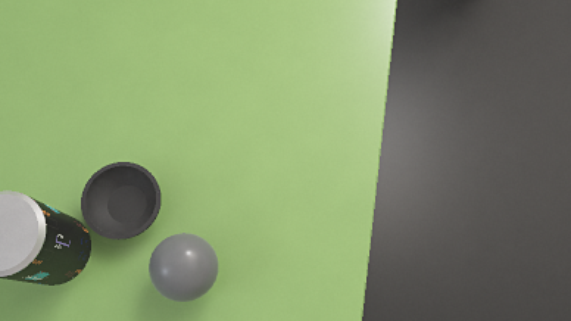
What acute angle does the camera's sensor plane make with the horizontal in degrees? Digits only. 18
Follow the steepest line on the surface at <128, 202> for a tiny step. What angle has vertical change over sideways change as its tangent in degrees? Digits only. 0
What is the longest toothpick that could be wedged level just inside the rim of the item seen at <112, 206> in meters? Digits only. 0.073
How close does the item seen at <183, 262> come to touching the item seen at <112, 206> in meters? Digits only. 0.027
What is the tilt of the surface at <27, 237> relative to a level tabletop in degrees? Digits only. 0
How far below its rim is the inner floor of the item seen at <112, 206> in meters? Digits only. 0.020
